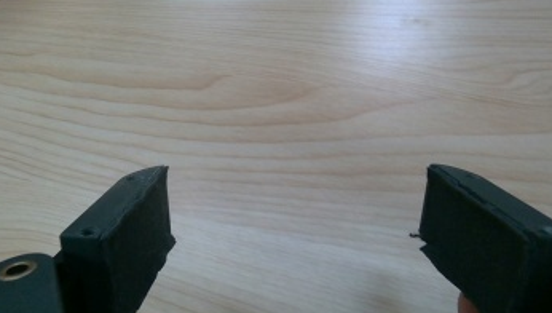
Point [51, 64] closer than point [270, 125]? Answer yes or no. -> No
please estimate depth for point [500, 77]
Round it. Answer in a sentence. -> In this image, the depth of point [500, 77] is roughly 7 inches.
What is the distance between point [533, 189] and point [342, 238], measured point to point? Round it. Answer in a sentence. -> Measured in 3D, the distance from point [533, 189] to point [342, 238] is 3 inches.
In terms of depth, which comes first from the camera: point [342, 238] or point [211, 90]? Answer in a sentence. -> Depth-wise, of point [342, 238] and point [211, 90], the nearer is point [342, 238].
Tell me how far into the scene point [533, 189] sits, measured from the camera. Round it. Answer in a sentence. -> The distance between the camera and point [533, 189] comes out to 6 inches.
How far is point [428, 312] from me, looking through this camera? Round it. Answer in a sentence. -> Point [428, 312] sits 5 inches from the camera.
